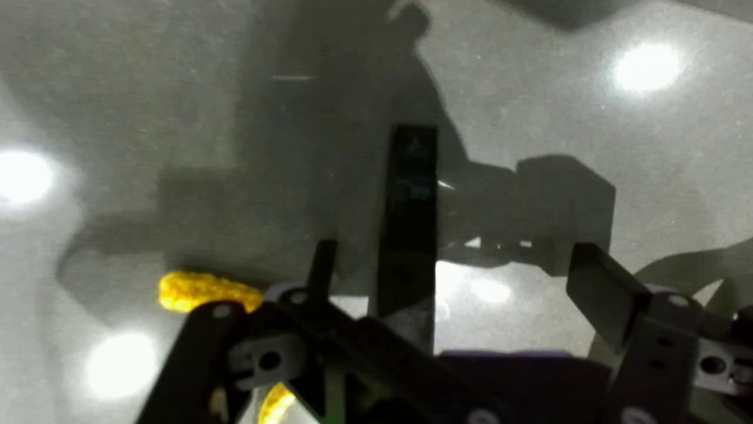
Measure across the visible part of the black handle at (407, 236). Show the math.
True size ~ 2.1 cm
Endpoints: (380, 236), (437, 238)
Apparent size = sqrt((437 - 380)**2 + (238 - 236)**2) = 57 px
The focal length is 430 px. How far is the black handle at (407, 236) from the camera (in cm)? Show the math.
Distance from the camera = focal length * true size / apparent size = 430 * 2.1 / 57 = 15.8 cm
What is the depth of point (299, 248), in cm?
15.7
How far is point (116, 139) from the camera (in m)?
0.142
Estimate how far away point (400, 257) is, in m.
0.156
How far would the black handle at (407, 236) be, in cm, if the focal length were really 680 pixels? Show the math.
Distance from the camera = focal length * true size / apparent size = 680 * 2.1 / 57 = 25.1 cm
